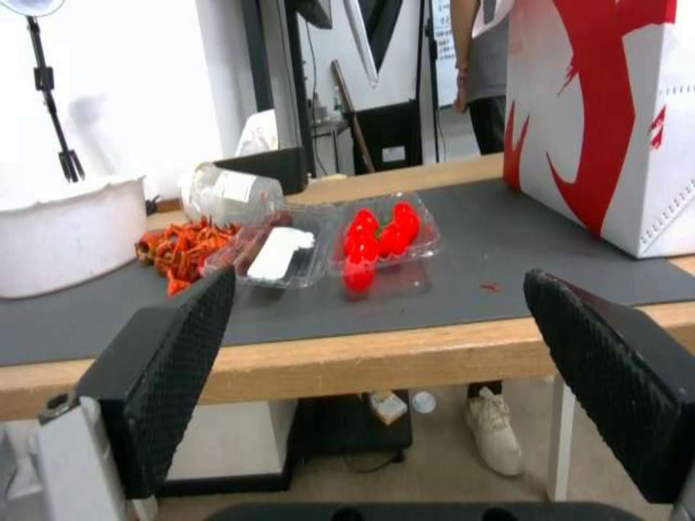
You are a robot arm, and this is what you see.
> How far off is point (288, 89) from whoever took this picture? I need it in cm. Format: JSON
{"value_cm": 130.8}
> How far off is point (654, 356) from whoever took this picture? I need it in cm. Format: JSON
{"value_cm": 7.7}
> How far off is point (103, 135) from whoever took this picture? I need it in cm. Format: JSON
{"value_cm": 92.2}
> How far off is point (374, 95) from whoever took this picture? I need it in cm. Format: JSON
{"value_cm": 261.9}
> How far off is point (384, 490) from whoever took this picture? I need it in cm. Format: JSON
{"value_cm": 108.8}
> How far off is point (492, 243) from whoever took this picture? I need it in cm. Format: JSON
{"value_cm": 41.0}
